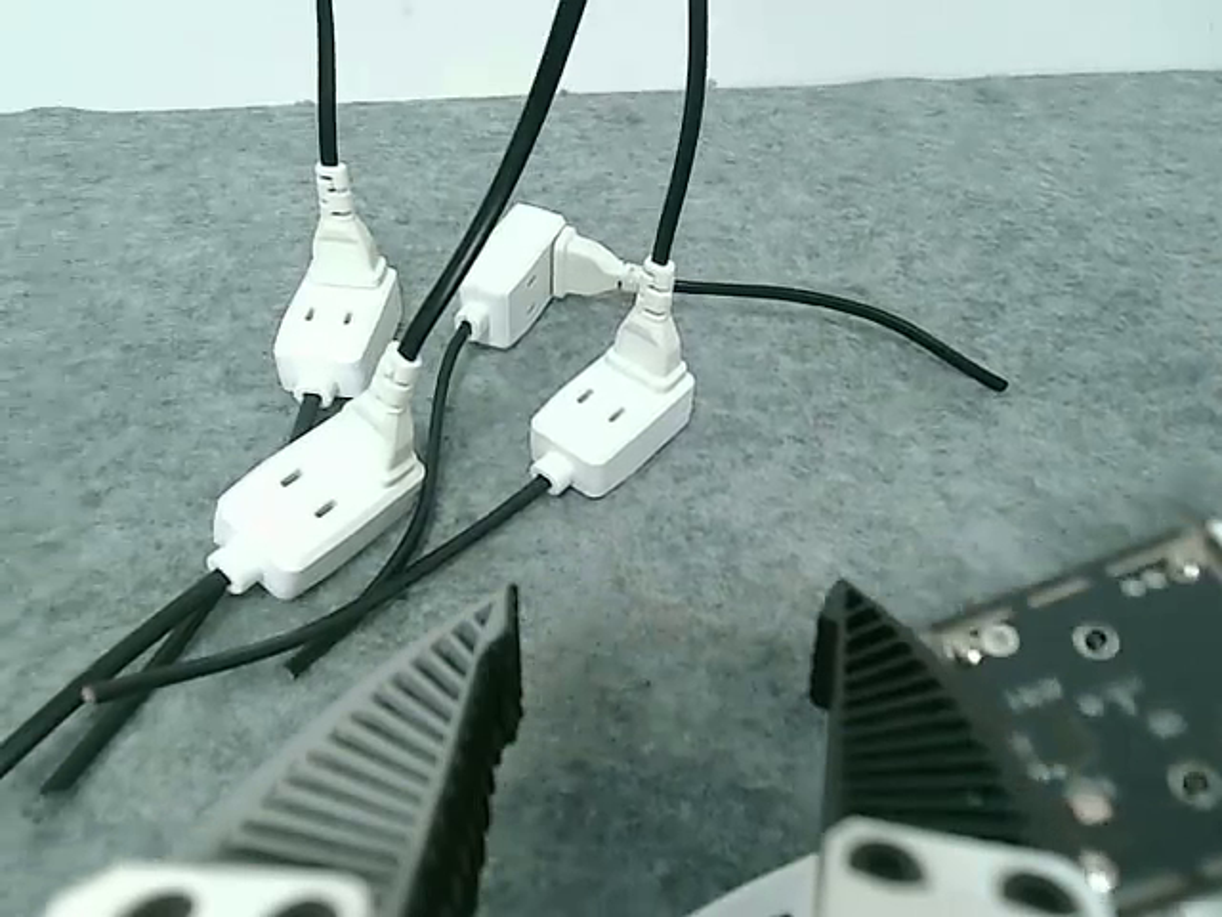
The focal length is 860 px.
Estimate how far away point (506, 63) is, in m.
0.339
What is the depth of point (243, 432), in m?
0.215
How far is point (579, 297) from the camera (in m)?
0.258
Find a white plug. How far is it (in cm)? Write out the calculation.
Pixel: (346, 310)
Edge pixels: (303, 278), (400, 300)
Span in the image = √((400 − 303)² + (300 − 278)²) = 99 px
Actual span ≈ 2.6 cm
Depth = focal length × actual span ÷ span in the image = 860 × 2.6 ÷ 99 = 22.6 cm
